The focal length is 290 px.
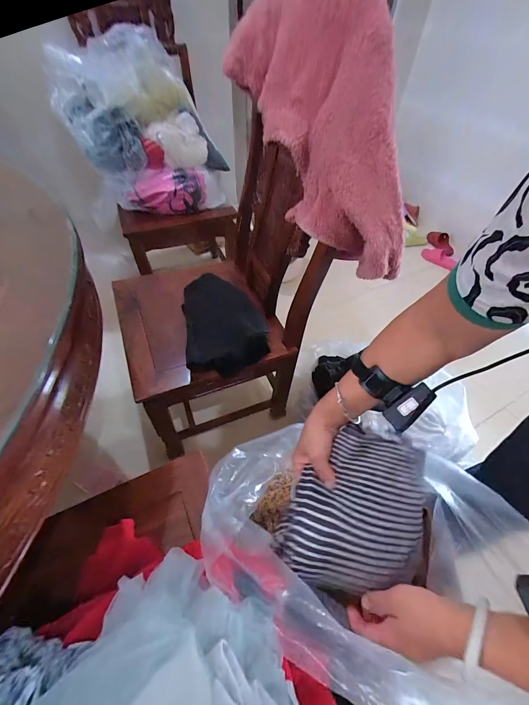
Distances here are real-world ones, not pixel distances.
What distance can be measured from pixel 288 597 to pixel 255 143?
80.9 centimetres

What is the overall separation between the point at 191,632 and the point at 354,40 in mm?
749

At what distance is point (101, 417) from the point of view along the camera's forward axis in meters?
1.113

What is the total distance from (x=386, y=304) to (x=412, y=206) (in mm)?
777

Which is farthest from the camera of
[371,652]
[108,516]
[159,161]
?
[159,161]

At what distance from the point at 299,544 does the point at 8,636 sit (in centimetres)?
34.9

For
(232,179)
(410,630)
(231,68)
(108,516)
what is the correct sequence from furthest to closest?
1. (232,179)
2. (231,68)
3. (108,516)
4. (410,630)

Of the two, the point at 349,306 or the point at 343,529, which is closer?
the point at 343,529

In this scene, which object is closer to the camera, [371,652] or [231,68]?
[371,652]

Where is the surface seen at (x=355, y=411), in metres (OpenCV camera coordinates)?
(0.137, 0.089, 0.442)

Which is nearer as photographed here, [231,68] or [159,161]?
[231,68]

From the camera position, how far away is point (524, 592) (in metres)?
0.260

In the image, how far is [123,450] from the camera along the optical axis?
1.135 m

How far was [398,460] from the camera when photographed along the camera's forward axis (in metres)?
0.473

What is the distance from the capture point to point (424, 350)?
37.3 cm

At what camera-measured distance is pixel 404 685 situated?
0.261 m

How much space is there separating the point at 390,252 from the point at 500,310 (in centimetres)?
26.2

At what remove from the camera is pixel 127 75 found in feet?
3.106

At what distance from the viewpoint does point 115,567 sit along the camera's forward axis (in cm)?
45.7

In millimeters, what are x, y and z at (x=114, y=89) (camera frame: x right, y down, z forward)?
(-475, -833, 928)

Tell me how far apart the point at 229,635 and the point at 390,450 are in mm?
326

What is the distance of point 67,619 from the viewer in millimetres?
365

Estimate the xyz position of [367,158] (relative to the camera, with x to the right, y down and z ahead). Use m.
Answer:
(0.152, -0.286, 0.432)
